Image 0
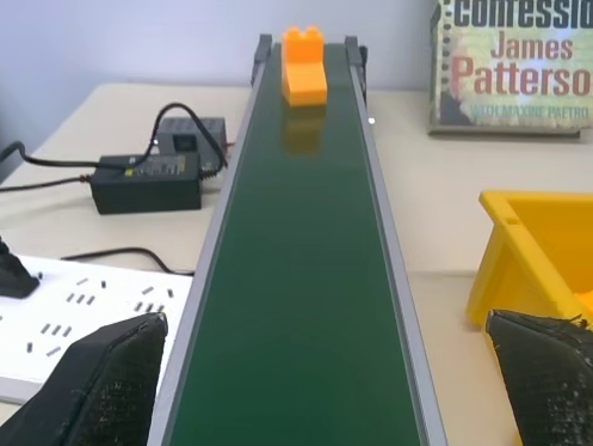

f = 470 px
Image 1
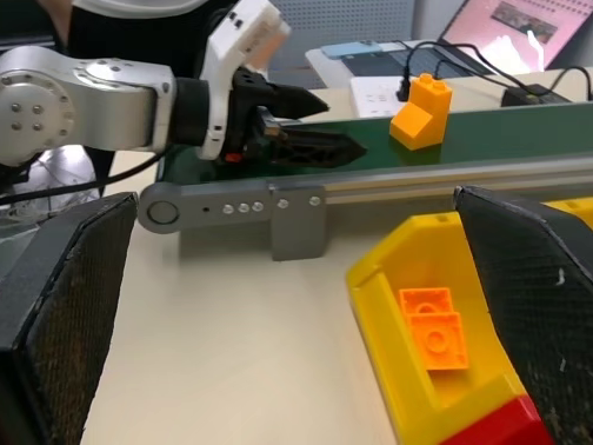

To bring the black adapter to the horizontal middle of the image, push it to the left.
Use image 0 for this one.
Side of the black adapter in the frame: left.
